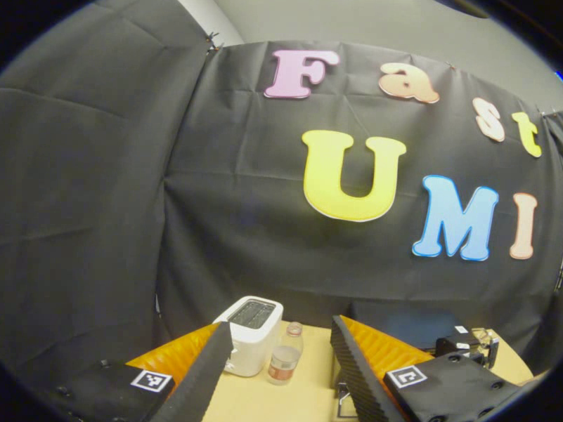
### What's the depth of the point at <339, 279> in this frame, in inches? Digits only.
27.1

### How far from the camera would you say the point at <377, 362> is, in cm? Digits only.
7.6

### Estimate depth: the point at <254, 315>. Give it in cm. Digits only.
50.2

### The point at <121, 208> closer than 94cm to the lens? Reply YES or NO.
YES

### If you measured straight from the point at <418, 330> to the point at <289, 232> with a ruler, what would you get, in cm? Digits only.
51.6

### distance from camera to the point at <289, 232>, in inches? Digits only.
28.6

